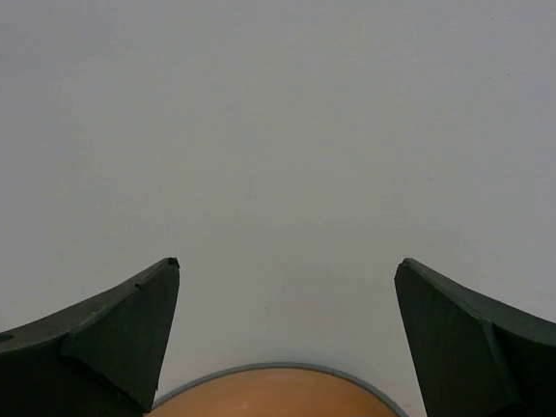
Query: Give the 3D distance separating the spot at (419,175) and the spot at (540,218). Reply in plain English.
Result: Approximately 9.2 cm.
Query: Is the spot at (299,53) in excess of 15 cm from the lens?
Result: Yes.
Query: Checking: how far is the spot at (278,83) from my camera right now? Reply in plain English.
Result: Roughly 32.1 cm.
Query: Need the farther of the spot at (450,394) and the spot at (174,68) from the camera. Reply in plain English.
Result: That's the spot at (174,68).
